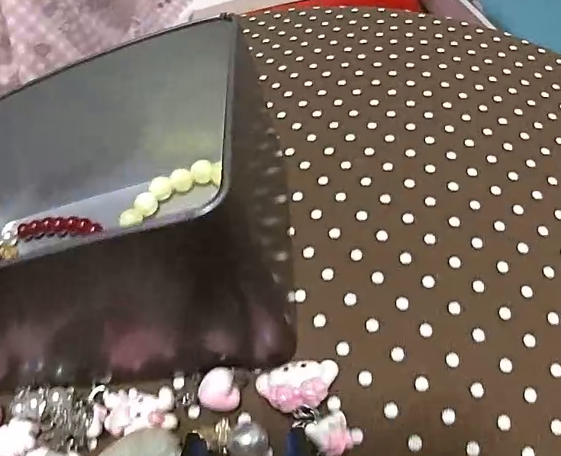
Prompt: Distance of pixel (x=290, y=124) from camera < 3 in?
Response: no

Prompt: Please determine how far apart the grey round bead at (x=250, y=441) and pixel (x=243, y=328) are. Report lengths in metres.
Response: 0.034 m

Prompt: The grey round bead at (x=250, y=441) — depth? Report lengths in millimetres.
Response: 121 mm

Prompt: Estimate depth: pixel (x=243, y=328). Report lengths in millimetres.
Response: 118 mm

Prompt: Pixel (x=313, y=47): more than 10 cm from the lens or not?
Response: yes

